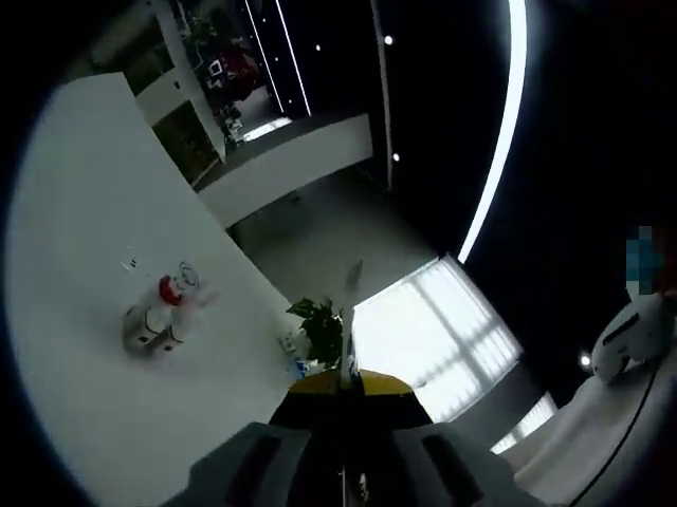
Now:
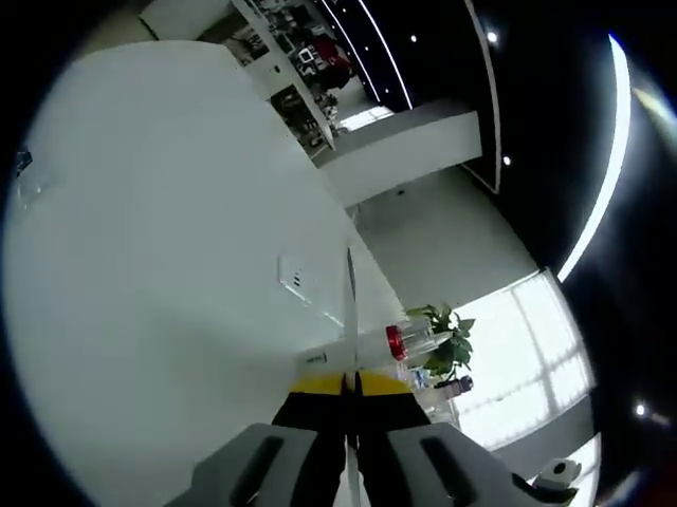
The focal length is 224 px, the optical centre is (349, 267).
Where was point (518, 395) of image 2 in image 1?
[441, 377]
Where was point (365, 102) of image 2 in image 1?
[270, 114]
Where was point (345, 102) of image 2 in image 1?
[250, 115]
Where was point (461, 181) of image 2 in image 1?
[356, 184]
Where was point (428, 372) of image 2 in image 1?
[314, 362]
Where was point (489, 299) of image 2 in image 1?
[388, 292]
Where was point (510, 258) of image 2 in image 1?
[407, 250]
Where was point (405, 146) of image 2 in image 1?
[294, 153]
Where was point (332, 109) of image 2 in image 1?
[234, 122]
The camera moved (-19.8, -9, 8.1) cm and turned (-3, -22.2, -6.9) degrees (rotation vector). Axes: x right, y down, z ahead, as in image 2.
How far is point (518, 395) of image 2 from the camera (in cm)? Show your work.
Match in image 1: (441, 377)
Lens distortion: too large to triangulate
Depth ≈ 152.8 cm
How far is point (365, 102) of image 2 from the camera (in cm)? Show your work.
Match in image 1: (270, 114)
Lens distortion: too large to triangulate
Depth ≈ 484.8 cm
